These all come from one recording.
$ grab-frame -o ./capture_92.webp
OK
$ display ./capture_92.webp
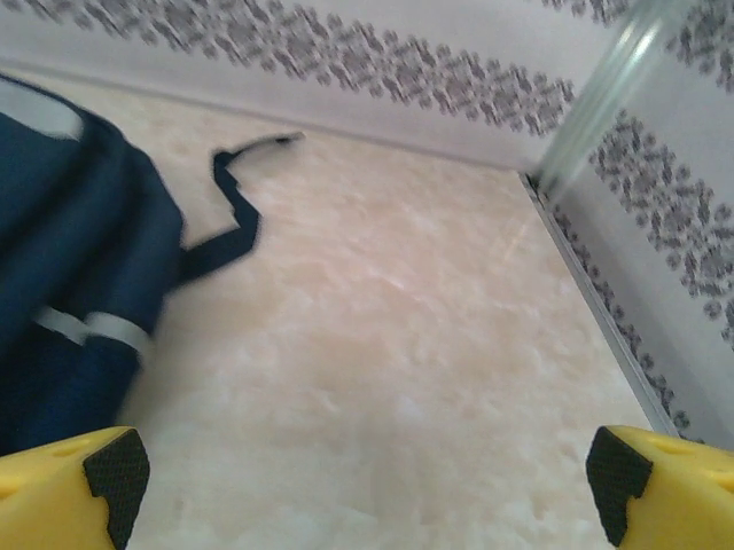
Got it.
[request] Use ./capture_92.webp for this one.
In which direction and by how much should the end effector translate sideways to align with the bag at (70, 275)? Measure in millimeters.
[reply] 131 mm left
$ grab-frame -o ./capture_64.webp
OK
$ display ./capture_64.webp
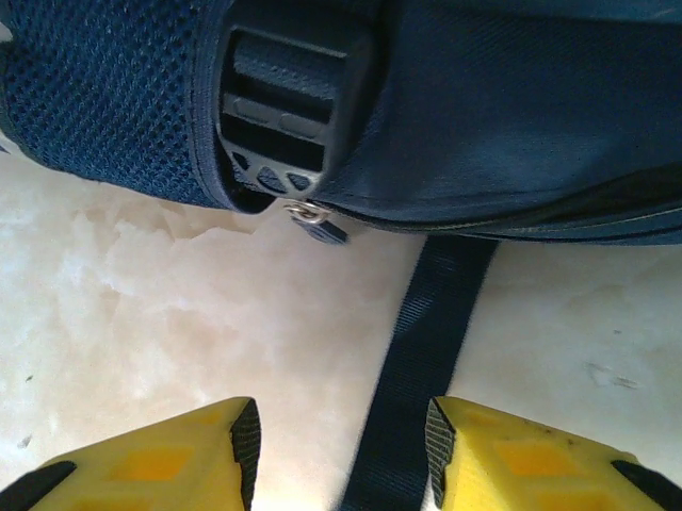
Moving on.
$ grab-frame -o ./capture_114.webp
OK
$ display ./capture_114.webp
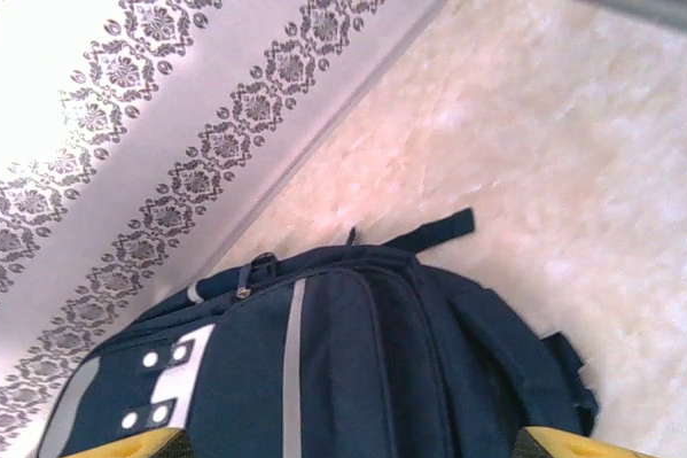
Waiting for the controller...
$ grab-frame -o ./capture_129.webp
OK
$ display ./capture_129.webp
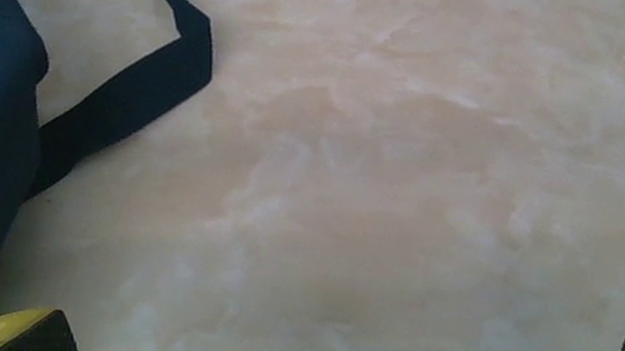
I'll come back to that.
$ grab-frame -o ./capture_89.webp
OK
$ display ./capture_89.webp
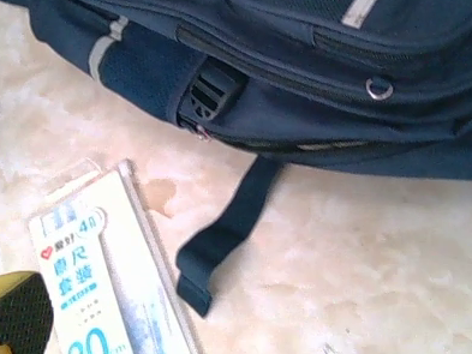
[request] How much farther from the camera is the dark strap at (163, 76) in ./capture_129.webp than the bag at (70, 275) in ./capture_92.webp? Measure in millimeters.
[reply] 41 mm
